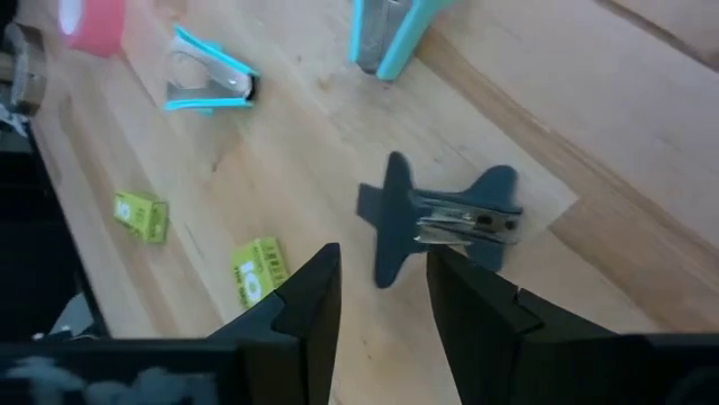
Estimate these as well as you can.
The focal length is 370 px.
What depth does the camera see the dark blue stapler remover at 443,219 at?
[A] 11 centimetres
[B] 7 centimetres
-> [A] 11 centimetres
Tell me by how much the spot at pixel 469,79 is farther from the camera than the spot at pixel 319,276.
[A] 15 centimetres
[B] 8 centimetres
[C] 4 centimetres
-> [C] 4 centimetres
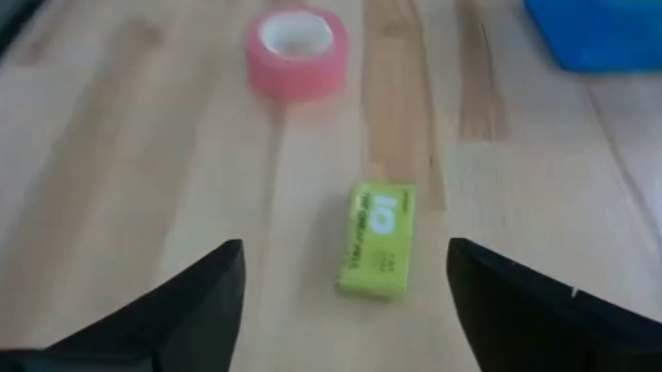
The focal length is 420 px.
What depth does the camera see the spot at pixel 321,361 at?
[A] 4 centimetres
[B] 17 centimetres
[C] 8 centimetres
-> [B] 17 centimetres
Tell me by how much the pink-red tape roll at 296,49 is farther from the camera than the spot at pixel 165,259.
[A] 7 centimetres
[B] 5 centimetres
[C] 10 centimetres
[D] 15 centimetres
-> [A] 7 centimetres
